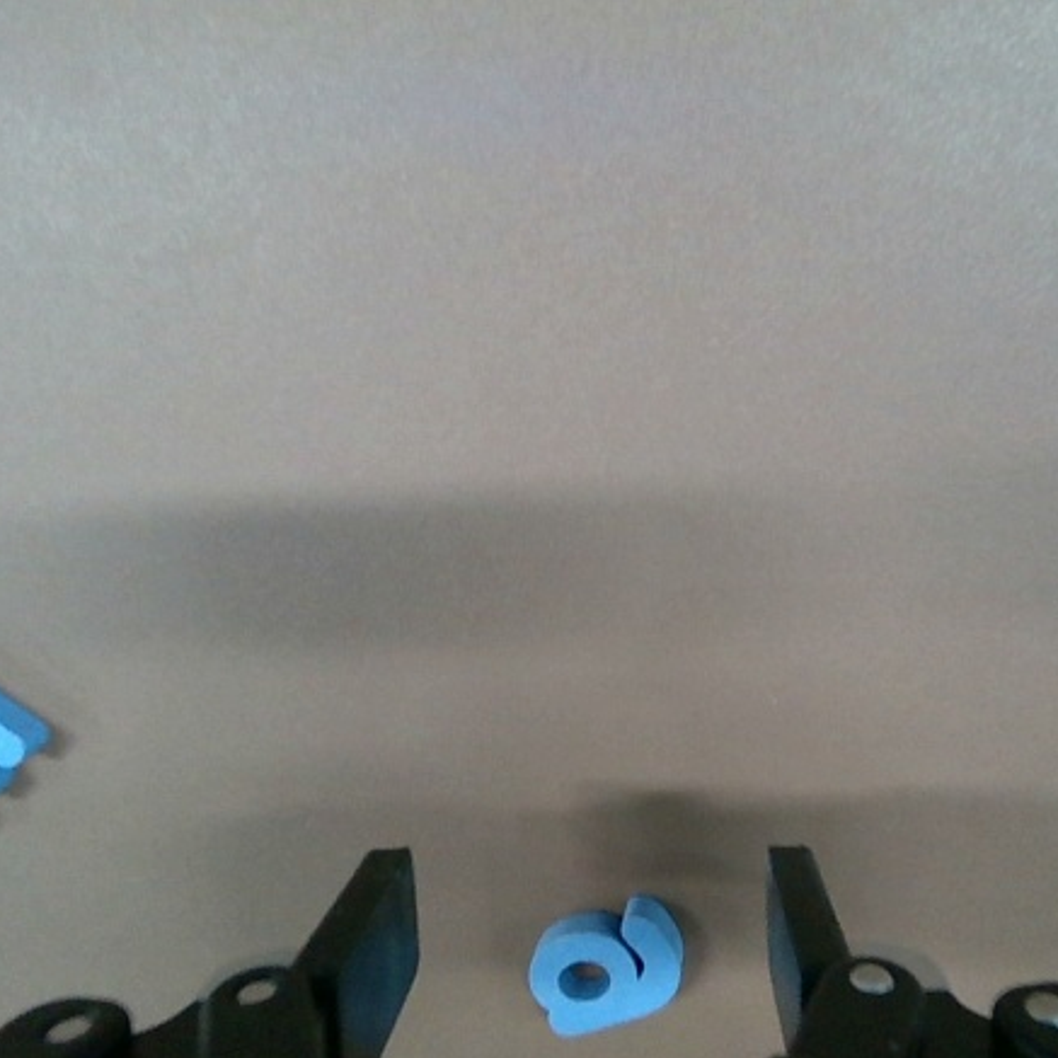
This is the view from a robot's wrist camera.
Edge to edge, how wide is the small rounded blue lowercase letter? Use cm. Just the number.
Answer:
2.4
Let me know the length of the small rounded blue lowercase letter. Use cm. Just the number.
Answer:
3.5
